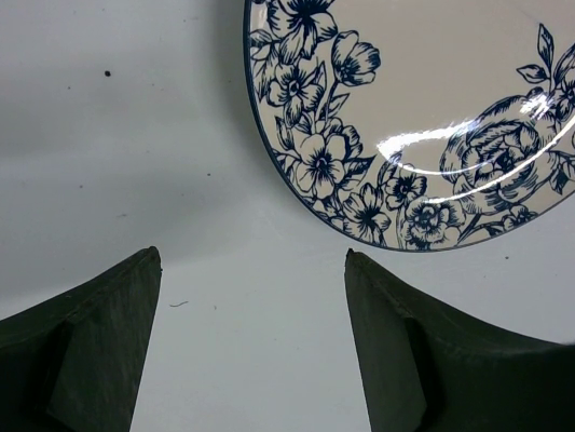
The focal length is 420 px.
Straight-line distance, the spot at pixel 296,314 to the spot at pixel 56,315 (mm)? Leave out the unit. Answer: 188
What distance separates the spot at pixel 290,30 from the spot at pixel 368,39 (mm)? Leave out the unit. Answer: 37
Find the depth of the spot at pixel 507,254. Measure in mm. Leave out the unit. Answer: 283
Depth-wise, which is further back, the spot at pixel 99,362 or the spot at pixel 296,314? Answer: spot at pixel 296,314
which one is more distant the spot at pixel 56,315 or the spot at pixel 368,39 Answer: spot at pixel 368,39
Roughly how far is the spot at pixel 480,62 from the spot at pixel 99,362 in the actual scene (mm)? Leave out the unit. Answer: 201
